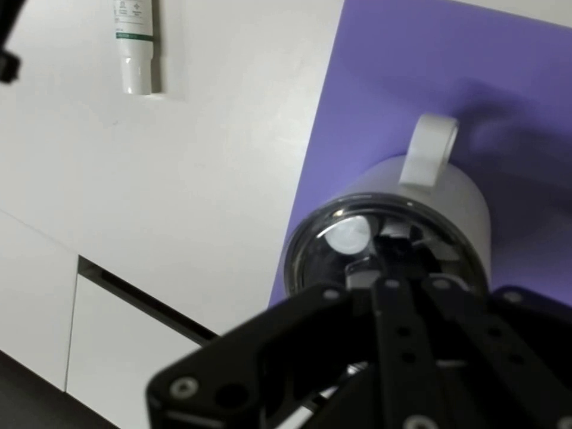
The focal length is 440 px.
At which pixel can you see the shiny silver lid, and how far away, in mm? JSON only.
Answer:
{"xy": [314, 256], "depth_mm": 192}

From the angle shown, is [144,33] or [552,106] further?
[144,33]

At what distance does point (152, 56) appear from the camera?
30.7 centimetres

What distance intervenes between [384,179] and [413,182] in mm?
18

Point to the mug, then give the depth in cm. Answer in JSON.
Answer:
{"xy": [463, 199], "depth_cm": 19.8}

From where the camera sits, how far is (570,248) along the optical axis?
0.768 feet

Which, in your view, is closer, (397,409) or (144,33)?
(397,409)

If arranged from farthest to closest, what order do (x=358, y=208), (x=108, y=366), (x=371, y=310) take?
(x=108, y=366), (x=358, y=208), (x=371, y=310)

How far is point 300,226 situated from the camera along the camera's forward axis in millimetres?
189

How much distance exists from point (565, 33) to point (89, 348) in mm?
462

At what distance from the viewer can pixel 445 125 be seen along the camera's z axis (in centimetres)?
17.1

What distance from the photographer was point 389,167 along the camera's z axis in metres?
0.22

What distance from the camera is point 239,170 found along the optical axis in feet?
1.02

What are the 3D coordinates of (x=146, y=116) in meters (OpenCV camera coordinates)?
(-0.103, -0.073, 0.331)

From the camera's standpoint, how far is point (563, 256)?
0.24 metres

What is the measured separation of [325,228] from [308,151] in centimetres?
10.9

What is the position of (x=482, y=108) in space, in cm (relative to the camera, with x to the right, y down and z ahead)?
(10.8, -5.8, 23.3)

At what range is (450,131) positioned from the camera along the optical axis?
0.17 meters

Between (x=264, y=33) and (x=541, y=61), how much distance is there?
0.522 ft
